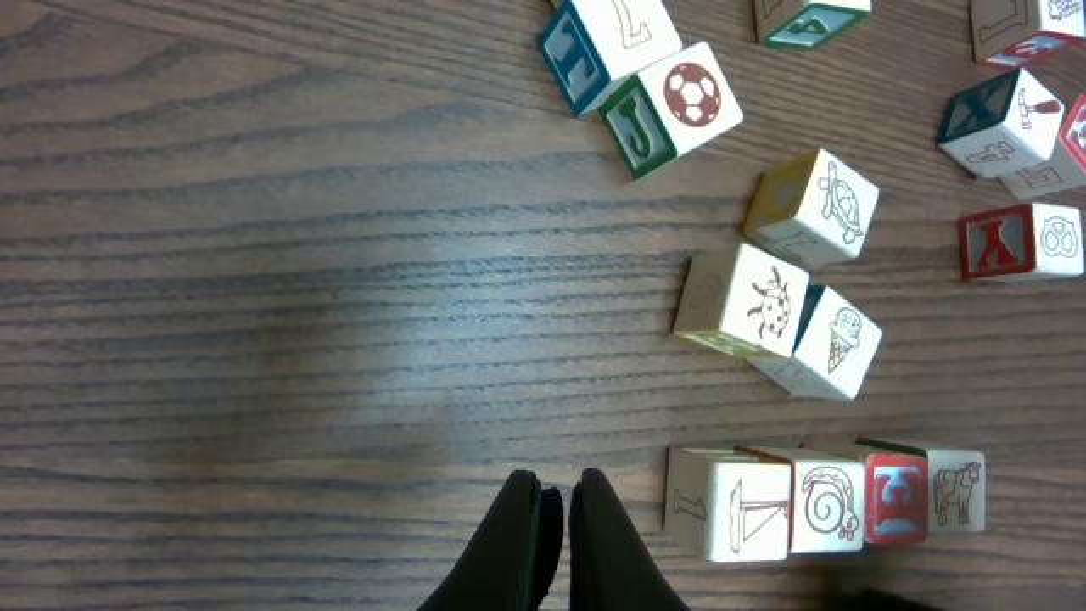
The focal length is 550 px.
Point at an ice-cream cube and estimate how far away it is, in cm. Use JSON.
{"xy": [835, 340], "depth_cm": 18.8}
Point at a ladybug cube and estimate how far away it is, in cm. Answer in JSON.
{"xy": [742, 302], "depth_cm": 17.7}
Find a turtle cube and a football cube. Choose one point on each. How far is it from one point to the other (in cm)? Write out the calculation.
Turtle cube: pixel (815, 204), depth ≈ 19.0 cm
Football cube: pixel (671, 106), depth ≈ 17.4 cm
Difference in the image plane ≈ 6.1 cm
Depth difference = 19.0 − 17.4 = 1.6 cm
Distance = √(difference in the image plane² + depth difference²) = √(6.1² + 1.6²) = 6.3 cm
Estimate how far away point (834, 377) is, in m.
0.187
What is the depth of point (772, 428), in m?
0.214
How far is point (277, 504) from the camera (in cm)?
15.7
